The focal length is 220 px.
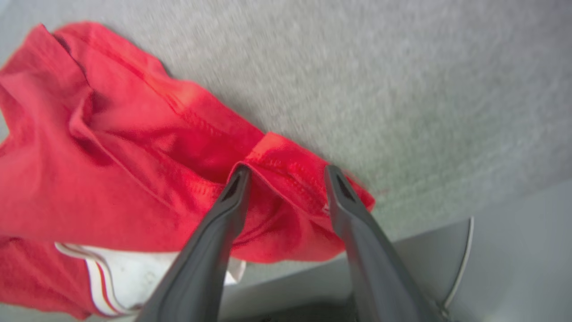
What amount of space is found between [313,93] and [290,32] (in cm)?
3.3

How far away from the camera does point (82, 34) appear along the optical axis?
0.161 metres

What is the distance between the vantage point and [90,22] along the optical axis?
15.7cm

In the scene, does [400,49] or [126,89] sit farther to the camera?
[126,89]

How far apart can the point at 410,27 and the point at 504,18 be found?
39 mm

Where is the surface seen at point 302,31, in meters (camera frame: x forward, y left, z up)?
(0.109, -0.009, 0.064)

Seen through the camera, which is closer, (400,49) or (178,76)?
(400,49)

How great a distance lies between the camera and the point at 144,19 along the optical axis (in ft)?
0.450

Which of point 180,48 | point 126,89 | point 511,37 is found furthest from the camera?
point 126,89

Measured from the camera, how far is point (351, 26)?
10.3 cm

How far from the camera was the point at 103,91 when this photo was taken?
6.06 inches

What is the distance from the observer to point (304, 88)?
112mm

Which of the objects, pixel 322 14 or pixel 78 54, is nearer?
pixel 322 14

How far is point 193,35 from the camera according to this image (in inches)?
4.92

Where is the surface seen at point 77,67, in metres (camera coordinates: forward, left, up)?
(0.159, 0.159, 0.070)

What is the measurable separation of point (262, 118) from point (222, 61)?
3.9 cm

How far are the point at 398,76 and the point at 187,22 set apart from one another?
12.1cm

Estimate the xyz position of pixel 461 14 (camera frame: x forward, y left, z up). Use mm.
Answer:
(91, -77, 63)

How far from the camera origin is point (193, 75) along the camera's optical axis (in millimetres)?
128

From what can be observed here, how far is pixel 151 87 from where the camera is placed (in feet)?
0.468

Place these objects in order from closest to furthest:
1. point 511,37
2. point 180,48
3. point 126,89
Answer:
point 511,37
point 180,48
point 126,89

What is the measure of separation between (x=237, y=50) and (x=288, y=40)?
0.094 ft
